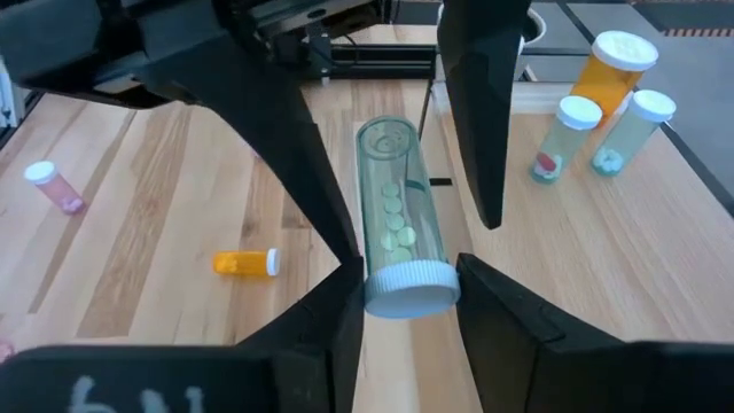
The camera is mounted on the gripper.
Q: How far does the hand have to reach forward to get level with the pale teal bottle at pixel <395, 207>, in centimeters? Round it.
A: I'd say 1 cm.
